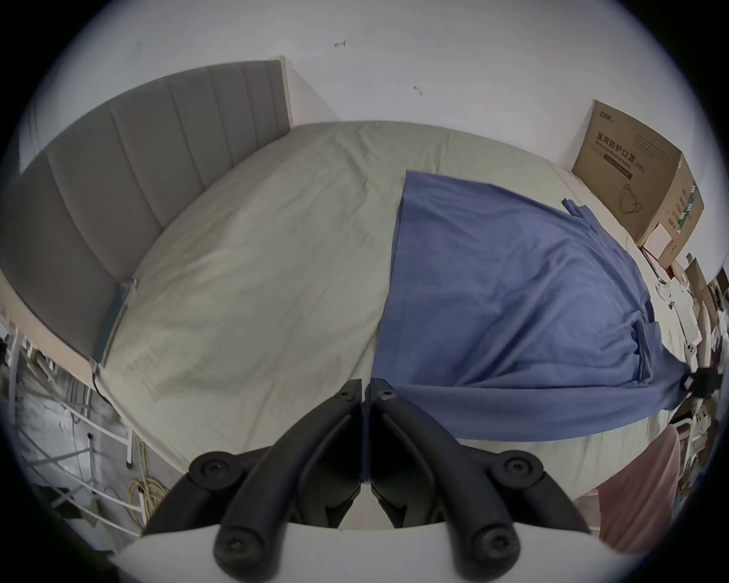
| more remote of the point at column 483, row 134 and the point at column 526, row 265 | the point at column 483, row 134 |
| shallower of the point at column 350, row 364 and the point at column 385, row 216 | the point at column 350, row 364 |
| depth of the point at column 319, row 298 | 221 mm |
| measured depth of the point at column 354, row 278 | 235 mm |
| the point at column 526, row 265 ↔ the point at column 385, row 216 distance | 211 mm |
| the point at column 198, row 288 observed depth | 229 mm |
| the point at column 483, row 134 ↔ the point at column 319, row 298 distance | 1061 mm |
